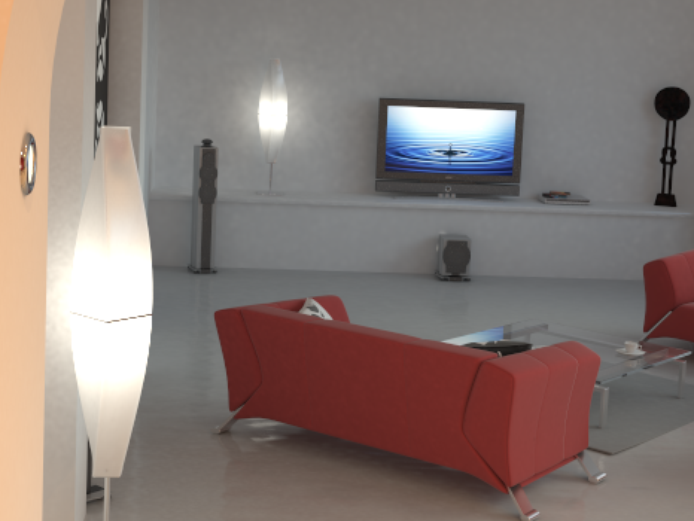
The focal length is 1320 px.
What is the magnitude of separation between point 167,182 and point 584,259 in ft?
12.9

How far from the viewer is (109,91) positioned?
7985 mm

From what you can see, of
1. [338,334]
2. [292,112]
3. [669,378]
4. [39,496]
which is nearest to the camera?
[39,496]

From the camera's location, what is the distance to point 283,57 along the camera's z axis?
12.3 meters

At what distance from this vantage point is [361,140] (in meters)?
12.5

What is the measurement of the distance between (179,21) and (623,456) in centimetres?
671

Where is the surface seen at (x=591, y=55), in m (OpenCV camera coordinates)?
(2.33, -1.94, 12.47)

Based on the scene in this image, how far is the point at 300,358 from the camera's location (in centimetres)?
666

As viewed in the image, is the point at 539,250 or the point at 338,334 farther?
the point at 539,250

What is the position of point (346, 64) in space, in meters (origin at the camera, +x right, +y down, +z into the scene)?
(-0.01, -1.84, 12.32)

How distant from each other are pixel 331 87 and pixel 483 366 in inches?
265

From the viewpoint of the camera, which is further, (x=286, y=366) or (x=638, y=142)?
(x=638, y=142)

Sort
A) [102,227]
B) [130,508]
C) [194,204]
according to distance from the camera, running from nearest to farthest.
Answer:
[102,227] → [130,508] → [194,204]

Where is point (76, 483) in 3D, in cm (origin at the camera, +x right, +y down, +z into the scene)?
(-113, 92, 555)

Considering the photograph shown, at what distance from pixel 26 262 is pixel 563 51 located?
10.8 m

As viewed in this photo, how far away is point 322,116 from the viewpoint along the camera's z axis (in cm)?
1239

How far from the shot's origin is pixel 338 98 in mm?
12375

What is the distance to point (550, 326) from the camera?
8.79m

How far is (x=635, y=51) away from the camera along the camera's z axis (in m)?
12.5

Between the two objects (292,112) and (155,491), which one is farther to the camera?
(292,112)

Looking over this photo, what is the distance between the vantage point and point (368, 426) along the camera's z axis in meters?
6.53

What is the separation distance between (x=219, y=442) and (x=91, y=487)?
100 centimetres

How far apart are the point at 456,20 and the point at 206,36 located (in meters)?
2.35
